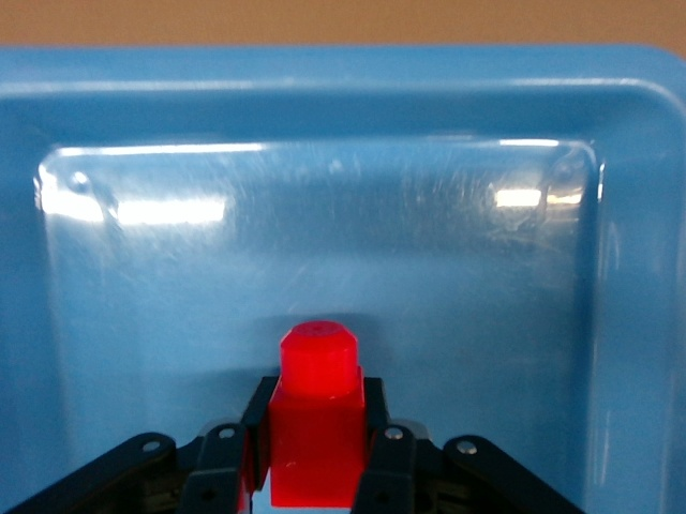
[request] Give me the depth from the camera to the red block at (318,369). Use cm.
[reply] 13.3 cm.
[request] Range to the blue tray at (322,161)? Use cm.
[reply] 15.7 cm.
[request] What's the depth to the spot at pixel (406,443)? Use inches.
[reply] 4.5 in.
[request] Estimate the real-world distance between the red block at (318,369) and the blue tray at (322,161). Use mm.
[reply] 77 mm.
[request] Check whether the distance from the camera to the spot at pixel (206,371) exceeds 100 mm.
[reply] Yep.
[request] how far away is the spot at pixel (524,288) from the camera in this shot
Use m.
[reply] 0.170 m.
